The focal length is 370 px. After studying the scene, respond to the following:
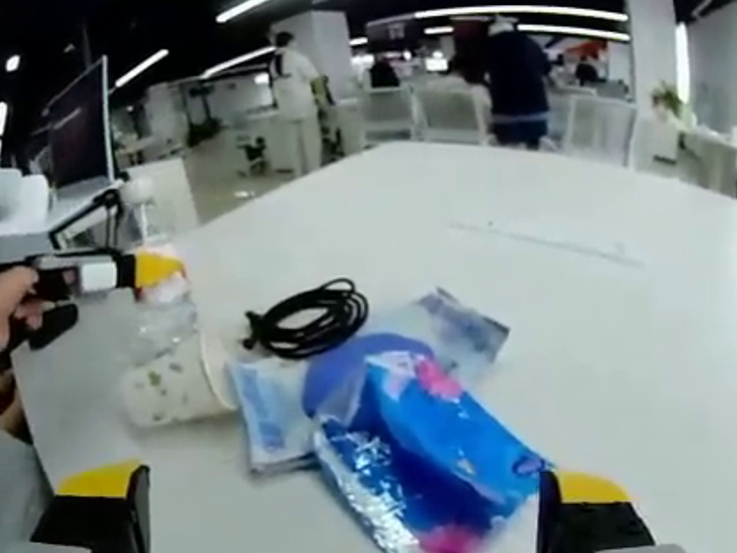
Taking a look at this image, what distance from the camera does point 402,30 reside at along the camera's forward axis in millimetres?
2972

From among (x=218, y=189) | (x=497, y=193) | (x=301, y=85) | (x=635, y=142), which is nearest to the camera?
(x=497, y=193)

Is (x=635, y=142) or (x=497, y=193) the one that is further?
(x=635, y=142)

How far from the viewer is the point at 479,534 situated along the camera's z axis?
16.0cm

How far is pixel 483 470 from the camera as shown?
18.6 centimetres

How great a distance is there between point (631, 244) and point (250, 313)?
0.51 m

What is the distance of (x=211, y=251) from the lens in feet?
1.85

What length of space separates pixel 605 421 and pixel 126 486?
0.29 metres

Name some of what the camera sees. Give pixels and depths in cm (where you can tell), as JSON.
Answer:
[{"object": "pale patterned cup", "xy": [175, 391], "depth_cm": 23.3}, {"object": "thin flat strip", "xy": [541, 241], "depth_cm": 46.7}, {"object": "bottle", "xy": [165, 317], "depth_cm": 30.3}, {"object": "table", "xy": [665, 303]}, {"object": "coiled black cable", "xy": [308, 317]}, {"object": "monitor", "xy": [78, 126], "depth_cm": 52.3}]

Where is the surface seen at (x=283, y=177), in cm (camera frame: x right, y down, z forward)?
(-91.5, -110.5, 395.1)

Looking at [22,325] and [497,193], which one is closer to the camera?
[22,325]

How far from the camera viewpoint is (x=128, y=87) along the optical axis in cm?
391.7

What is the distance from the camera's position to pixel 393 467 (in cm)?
20.2

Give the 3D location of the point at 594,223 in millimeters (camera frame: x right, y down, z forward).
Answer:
(355, -89, 505)

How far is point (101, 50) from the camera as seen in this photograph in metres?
3.33

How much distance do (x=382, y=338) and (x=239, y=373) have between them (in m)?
0.12

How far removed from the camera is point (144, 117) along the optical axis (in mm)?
4144

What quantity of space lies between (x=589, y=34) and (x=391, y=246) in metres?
5.55
